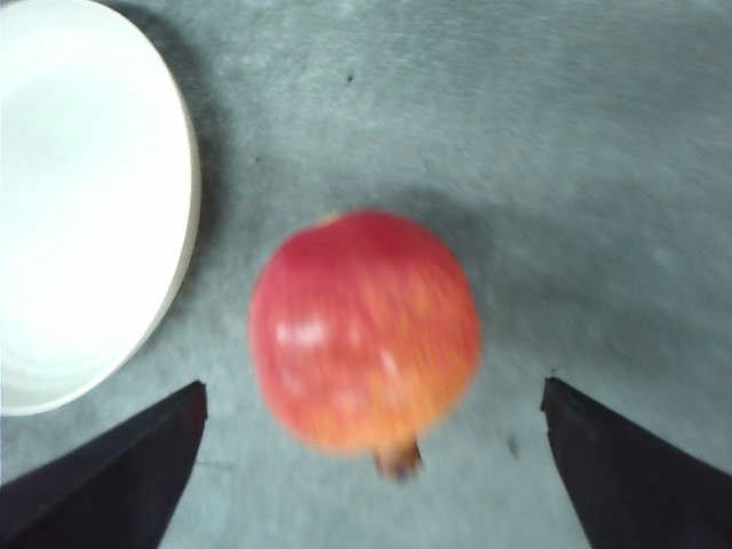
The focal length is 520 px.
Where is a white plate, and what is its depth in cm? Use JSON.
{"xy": [100, 183], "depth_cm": 26.6}
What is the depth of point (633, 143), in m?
0.193
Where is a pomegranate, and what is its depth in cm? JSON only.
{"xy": [364, 326], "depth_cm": 14.4}
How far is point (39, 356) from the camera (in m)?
0.265
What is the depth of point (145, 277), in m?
0.251
